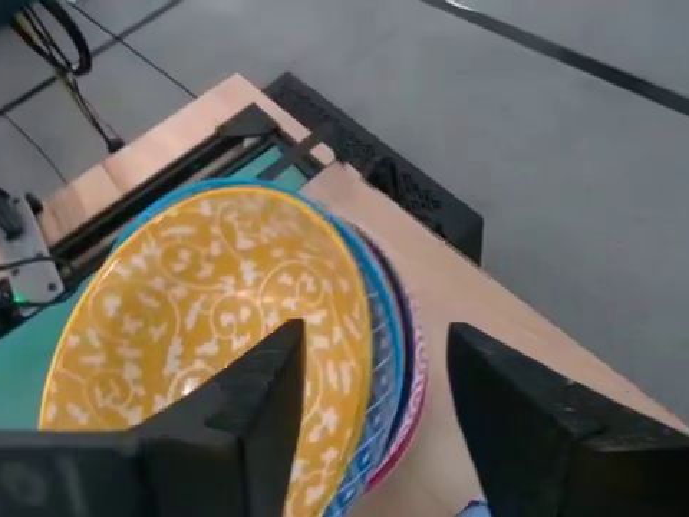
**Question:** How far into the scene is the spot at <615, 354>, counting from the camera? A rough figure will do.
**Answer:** Its depth is about 117 cm.

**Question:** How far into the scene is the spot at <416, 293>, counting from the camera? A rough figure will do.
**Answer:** Its depth is about 26 cm.

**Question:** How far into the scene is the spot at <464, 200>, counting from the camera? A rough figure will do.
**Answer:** Its depth is about 148 cm.

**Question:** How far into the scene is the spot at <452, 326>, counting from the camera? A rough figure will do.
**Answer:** Its depth is about 10 cm.

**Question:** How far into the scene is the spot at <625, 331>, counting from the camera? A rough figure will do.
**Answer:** Its depth is about 119 cm.

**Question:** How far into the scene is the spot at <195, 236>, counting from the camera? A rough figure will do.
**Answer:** Its depth is about 17 cm.

